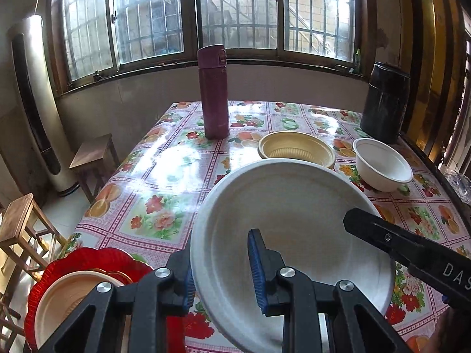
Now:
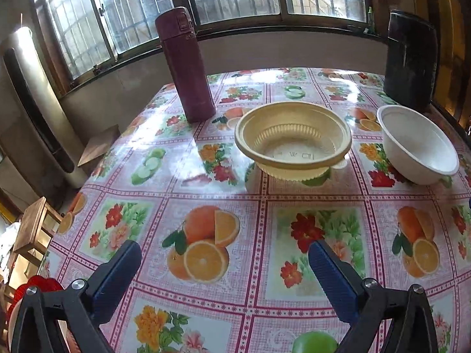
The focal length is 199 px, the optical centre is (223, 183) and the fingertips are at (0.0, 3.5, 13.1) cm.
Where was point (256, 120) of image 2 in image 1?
[269, 142]
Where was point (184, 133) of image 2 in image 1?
[206, 147]
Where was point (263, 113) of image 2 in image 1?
[274, 138]
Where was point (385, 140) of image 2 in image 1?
[357, 161]
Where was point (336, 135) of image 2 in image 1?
[324, 158]
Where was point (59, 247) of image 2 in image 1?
[94, 228]
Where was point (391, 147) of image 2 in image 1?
[362, 166]
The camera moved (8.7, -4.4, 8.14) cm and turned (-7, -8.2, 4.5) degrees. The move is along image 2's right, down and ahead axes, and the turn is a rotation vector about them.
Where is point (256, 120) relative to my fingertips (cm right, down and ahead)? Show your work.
In image 1: (269, 142)
Lens distortion: small
Corrected for the turn = (269, 142) rotated by (7, 8.2, -4.5) degrees = (298, 108)
Shift in x = 298 - 256 = 42 px
Pixels from centre = 298 - 223 = 75 px
Depth = (focal length * move right - pixels from centre * move ahead) / shift = (199 * 8.7 - 75 * 8.14) / 42 = (1731.3 - 610.5) / 42 = 1120.8 / 42 = 26.7 cm
Right of the camera: about 4.5 cm
Down from the camera: about -8.8 cm
Offset = (right, down, depth) - fingertips = (4.5, -8.8, 26.7) - (0.0, 3.5, 13.1) = (4.5, -12.3, 13.6) cm
Would the fingertips close on that exact spot? no
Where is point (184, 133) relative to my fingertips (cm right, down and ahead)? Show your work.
In image 1: (206, 147)
Lens distortion: small
Corrected for the turn = (206, 147) rotated by (7, 8.2, -4.5) degrees = (231, 122)
Shift in x = 231 - 184 = 47 px
Pixels from centre = 231 - 223 = 8 px
Depth = (focal length * move right - pixels from centre * move ahead) / shift = (199 * 8.7 - 8 * 8.14) / 47 = (1731.3 - 65.12) / 47 = 1666.18 / 47 = 35.5 cm
Right of the camera: about -7.3 cm
Down from the camera: about -9.2 cm
Offset = (right, down, depth) - fingertips = (-7.3, -9.2, 35.5) - (0.0, 3.5, 13.1) = (-7.3, -12.7, 22.4) cm
Would the fingertips close on that exact spot? no
